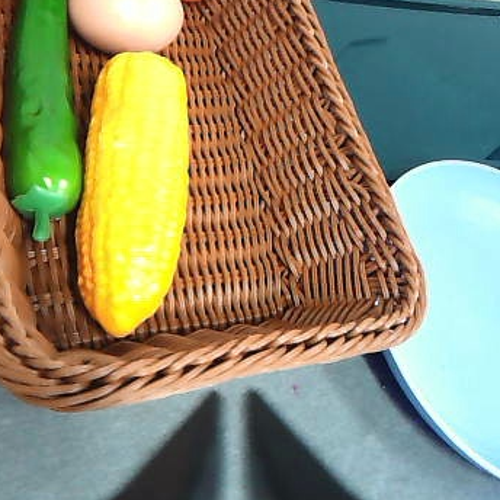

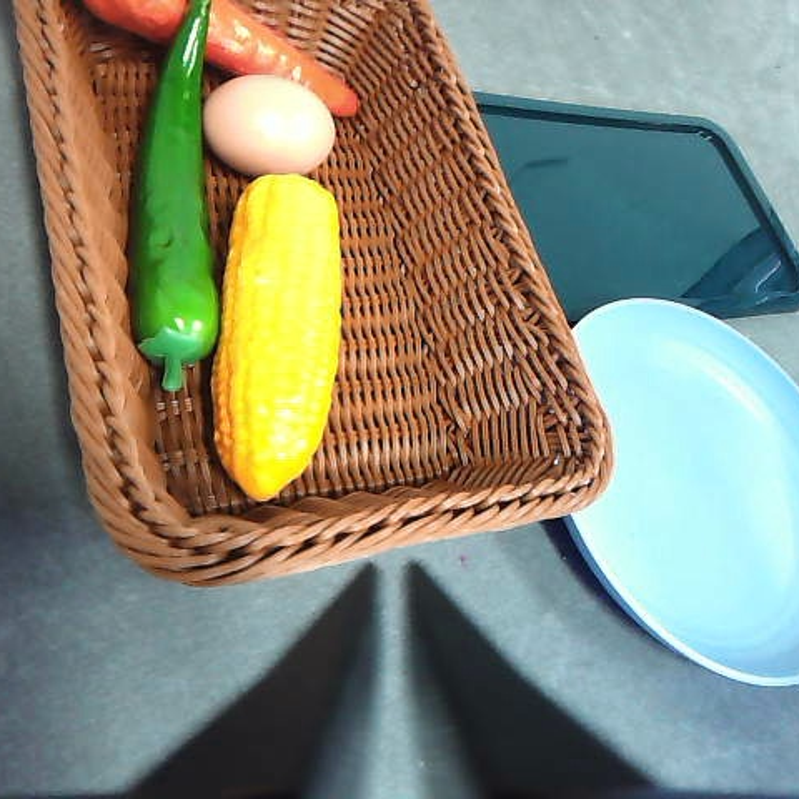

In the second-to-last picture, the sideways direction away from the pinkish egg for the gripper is right.
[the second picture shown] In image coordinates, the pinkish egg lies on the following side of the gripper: left.
